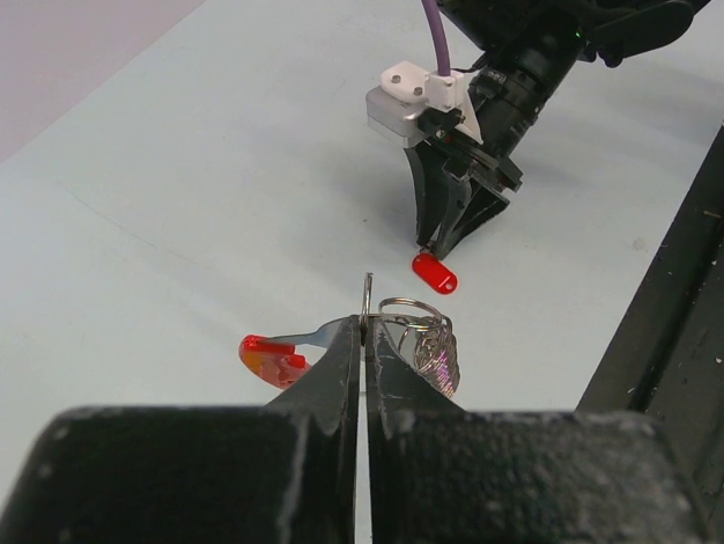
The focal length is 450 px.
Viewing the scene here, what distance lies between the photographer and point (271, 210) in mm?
477

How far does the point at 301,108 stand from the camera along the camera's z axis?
0.545 m

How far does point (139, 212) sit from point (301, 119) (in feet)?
0.690

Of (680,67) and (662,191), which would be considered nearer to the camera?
(662,191)

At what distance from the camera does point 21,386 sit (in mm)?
413

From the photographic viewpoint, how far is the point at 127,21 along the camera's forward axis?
23.83 inches

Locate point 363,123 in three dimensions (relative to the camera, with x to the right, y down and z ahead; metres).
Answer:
(0.002, -0.171, 0.520)

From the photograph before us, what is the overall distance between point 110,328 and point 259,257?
0.156 metres

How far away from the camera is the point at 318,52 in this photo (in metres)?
0.590

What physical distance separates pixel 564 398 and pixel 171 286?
0.370 m

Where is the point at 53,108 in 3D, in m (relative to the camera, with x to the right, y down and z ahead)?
(-0.396, -0.210, 0.582)

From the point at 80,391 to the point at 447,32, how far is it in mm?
576

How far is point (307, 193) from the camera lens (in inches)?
18.94

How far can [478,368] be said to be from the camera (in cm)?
37.2

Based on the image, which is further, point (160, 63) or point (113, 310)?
point (160, 63)

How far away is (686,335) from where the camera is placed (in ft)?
1.193

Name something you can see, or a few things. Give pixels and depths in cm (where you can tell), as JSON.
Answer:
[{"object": "keyring", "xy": [416, 316]}, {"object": "grey chain strip", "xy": [441, 355]}, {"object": "red tag", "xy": [434, 272], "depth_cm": 41.5}]

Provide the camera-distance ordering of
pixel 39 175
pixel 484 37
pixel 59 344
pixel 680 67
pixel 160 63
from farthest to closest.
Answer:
1. pixel 160 63
2. pixel 39 175
3. pixel 680 67
4. pixel 59 344
5. pixel 484 37
